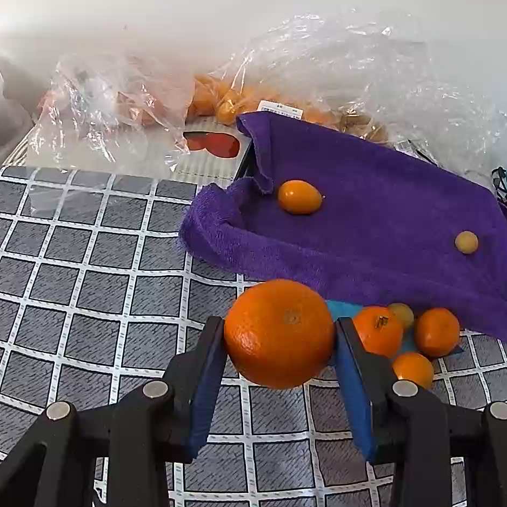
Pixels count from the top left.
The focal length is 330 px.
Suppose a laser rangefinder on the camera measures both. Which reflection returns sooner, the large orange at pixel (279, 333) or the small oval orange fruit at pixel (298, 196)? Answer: the large orange
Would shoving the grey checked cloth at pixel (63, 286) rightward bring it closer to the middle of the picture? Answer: yes
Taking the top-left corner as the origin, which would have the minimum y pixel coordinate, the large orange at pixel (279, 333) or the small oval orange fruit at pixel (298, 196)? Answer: the small oval orange fruit
